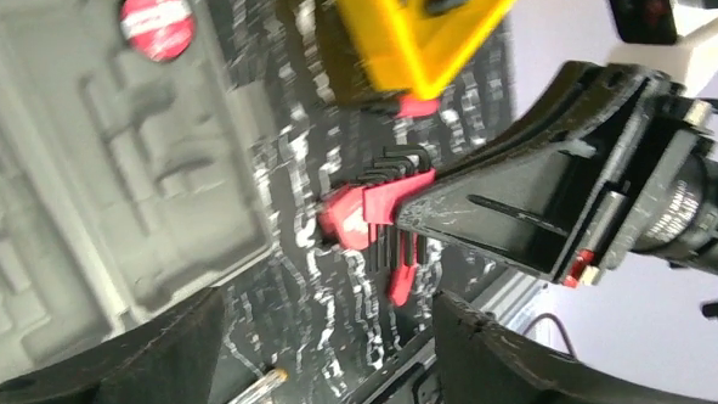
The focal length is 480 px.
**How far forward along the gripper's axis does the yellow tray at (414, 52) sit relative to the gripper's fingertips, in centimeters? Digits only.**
30

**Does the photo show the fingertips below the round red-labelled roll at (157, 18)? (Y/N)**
Y

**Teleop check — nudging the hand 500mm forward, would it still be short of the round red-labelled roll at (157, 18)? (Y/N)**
N

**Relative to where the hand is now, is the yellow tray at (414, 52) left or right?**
right

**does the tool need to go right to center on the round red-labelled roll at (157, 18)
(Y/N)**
N

